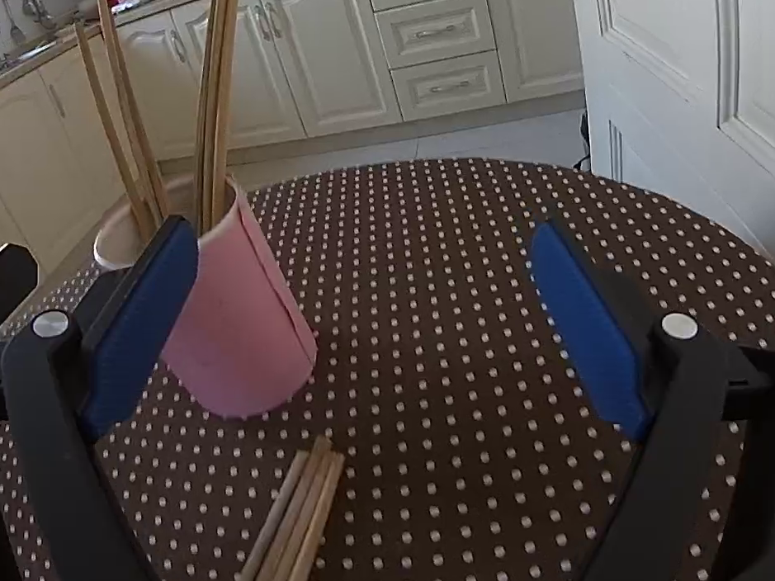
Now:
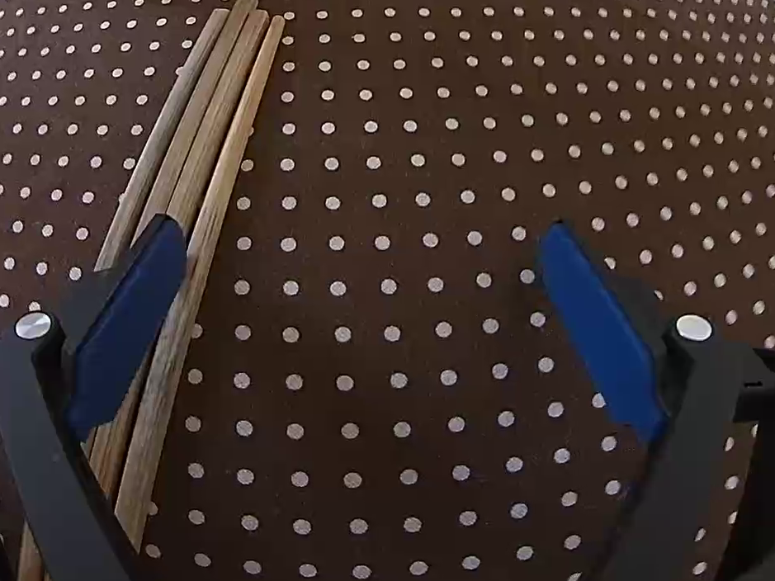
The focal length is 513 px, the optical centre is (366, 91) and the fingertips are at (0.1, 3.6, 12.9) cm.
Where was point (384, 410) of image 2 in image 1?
out of view
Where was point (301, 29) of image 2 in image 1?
[360, 464]
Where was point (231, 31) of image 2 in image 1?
[307, 469]
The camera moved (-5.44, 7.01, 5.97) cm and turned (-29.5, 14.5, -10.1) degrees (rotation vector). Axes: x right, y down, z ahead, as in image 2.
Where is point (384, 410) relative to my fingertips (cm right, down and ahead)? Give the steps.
Match in image 1: out of view, so can't triangulate
Estimated depth ≈ 9.9 cm
Right of the camera ≈ 0.4 cm
Down from the camera ≈ 7.2 cm
Offset = (right, down, depth) - fingertips = (0.4, 7.2, 9.9) - (0.1, 3.6, 12.9) = (0.3, 3.6, -3.0) cm
Between the fingers? no
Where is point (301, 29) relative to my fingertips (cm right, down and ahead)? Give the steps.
Match in image 1: (360, 464)
Lens distortion: too large to triangulate
Estimated depth ≈ 17.1 cm
Right of the camera = (x - centre x) · depth / focal length = (301 - 366) · 17.1 / 513 = -2.2 cm
Down from the camera = (y - centre y) · depth / focal length = (29 - 91) · 17.1 / 513 = -2.1 cm
Offset = (right, down, depth) - fingertips = (-2.2, -2.1, 17.1) - (0.1, 3.6, 12.9) = (-2.3, -5.7, 4.2) cm
Between the fingers? no
